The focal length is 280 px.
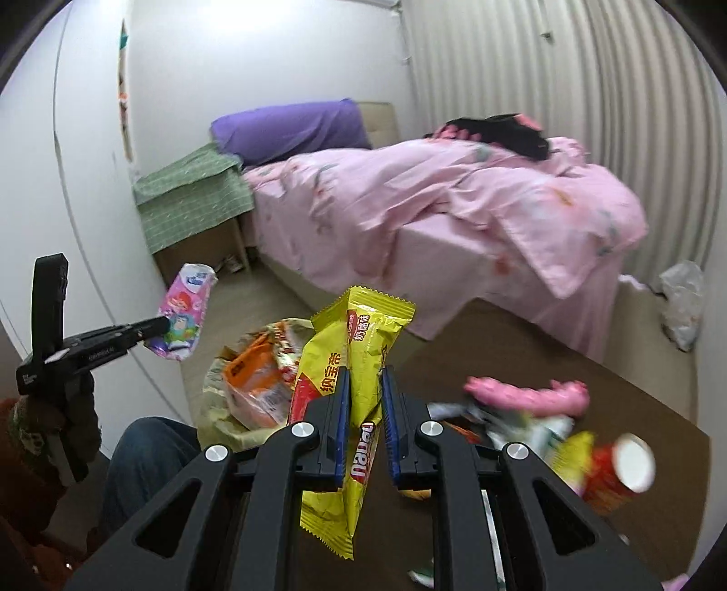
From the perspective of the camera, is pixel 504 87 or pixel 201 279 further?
pixel 504 87

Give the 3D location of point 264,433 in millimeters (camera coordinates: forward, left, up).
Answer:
(273, 110, -140)

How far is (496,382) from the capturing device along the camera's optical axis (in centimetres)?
26.4

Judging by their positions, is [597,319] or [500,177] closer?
[597,319]

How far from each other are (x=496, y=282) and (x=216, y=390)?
0.450m

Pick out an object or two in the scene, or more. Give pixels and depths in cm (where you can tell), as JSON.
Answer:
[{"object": "red cup", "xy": [620, 473]}, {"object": "yellow snack wrapper", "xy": [356, 401], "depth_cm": 11.0}]

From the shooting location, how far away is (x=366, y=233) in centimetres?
57.6

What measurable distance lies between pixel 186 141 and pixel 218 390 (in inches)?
75.57

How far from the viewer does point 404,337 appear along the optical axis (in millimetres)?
707

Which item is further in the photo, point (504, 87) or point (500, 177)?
point (504, 87)

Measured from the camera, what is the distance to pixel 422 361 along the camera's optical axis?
32.2cm

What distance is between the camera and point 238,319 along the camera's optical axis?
4.379ft

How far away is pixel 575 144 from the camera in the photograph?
1.060 metres

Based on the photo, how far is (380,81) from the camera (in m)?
1.983

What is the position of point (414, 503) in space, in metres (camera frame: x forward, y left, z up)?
(0.195, -0.043, -0.169)

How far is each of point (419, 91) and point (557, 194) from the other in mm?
2650

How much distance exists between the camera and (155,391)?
2.058ft

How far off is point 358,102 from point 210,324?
6.828 feet
